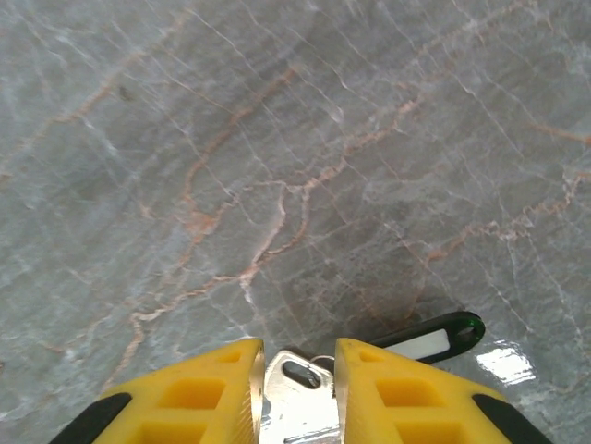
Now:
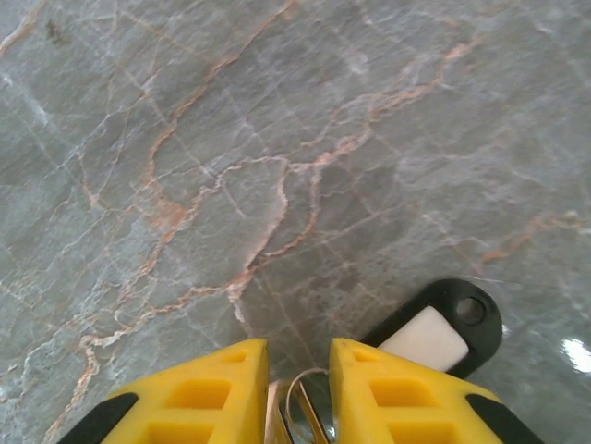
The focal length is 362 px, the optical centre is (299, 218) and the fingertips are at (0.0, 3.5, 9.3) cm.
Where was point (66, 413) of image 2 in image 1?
[118, 371]
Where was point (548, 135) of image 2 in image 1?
[474, 166]
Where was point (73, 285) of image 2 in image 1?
[128, 274]
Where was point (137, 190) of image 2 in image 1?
[177, 204]
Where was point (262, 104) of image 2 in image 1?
[268, 143]
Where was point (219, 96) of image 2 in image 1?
[238, 137]
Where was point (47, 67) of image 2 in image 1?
[118, 117]
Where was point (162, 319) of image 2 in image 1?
[192, 300]
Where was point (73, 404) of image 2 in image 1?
[123, 365]
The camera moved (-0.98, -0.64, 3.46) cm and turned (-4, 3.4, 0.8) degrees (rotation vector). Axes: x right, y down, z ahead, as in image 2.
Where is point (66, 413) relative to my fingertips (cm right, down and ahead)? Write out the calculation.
Same point in image 1: (118, 371)
Lens distortion: small
Corrected for the turn = (118, 371) rotated by (4, -3.4, -0.8) degrees = (98, 349)
Parallax in y = 349 − 413 = -64 px
Pixels from centre = 349 − 218 = 131 px
Depth = (focal length × move down − pixels from centre × move ahead) / parallax = (362 × (-0.64) − 131 × 3.46) / (-64) = (-231.68 − 453.26) / (-64) = -684.94 / (-64) = 10.7 cm
Right of the camera = (x − centre x) × depth / focal length = (66 − 299) × 10.7 / 362 = -6.9 cm
Down from the camera = (y − centre y) × depth / focal length = (413 − 218) × 10.7 / 362 = 5.8 cm
From the fingertips = (right, down, depth) − fingertips = (-6.9, 5.8, 10.7) − (0.0, 3.5, 9.3) = (-6.9, 2.3, 1.4) cm
Between the fingers? no
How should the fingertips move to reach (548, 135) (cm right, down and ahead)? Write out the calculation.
Same point in image 1: (474, 166)
Lens distortion: small
Corrected for the turn = (474, 166) rotated by (4, -3.4, -0.8) degrees = (449, 139)
Parallax in x = 449 − 548 = -99 px
Pixels from centre = 449 − 299 = 150 px
Depth = (focal length × move right − pixels from centre × move ahead) / parallax = (362 × (-0.98) − 150 × 3.46) / (-99) = (-354.76 − 519) / (-99) = -873.76 / (-99) = 8.8 cm
Right of the camera = (x − centre x) × depth / focal length = (548 − 299) × 8.8 / 362 = 6.1 cm
Down from the camera = (y − centre y) × depth / focal length = (135 − 218) × 8.8 / 362 = -2.0 cm
From the fingertips = (right, down, depth) − fingertips = (6.1, -2.0, 8.8) − (0.0, 3.5, 9.3) = (6.1, -5.5, -0.5) cm
Between the fingers? no
